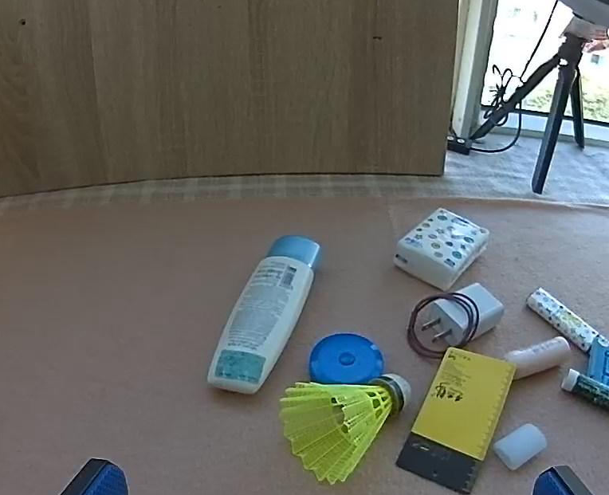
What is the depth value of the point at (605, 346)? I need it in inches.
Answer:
12.7
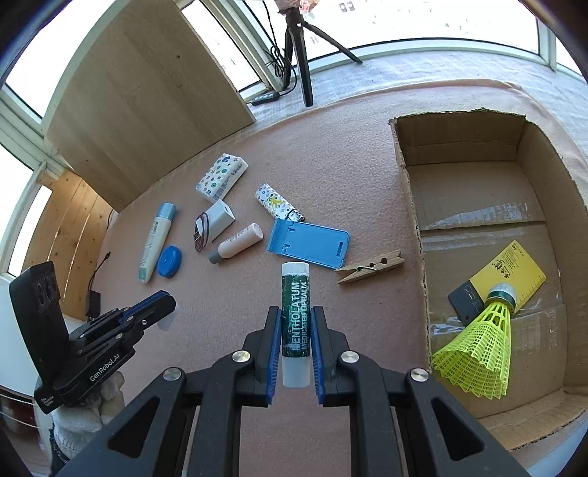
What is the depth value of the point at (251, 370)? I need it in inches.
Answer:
3.0
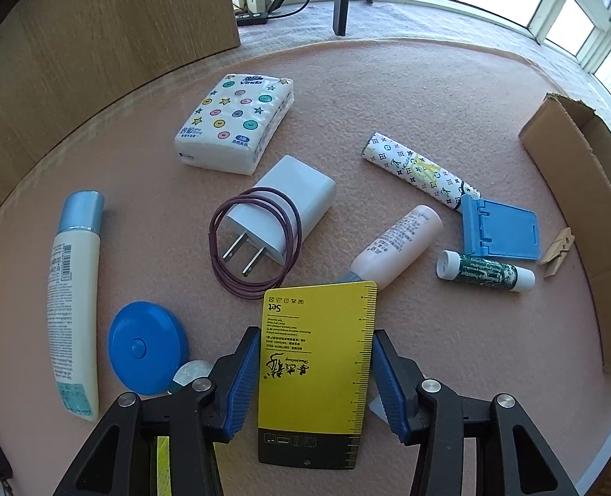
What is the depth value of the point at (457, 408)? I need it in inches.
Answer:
2.3
